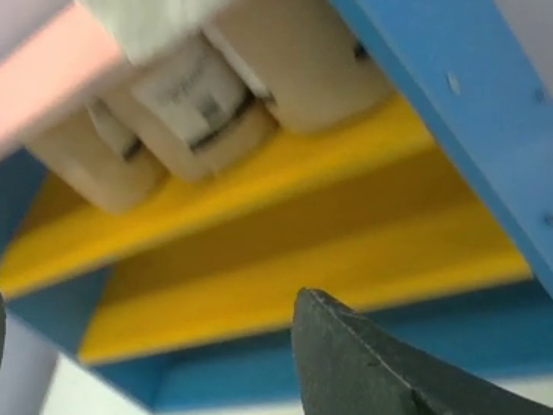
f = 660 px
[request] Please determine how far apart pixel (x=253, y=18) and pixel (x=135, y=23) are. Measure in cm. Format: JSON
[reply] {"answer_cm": 8.4}
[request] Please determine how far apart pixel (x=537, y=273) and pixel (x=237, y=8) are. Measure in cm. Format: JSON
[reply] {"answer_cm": 25.6}
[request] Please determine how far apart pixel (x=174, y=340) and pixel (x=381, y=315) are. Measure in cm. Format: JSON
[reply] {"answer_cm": 20.9}
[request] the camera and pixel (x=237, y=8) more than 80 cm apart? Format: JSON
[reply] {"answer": false}
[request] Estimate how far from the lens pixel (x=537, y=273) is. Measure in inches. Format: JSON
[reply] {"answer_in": 17.9}
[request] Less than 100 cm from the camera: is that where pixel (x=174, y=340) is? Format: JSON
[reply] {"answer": true}
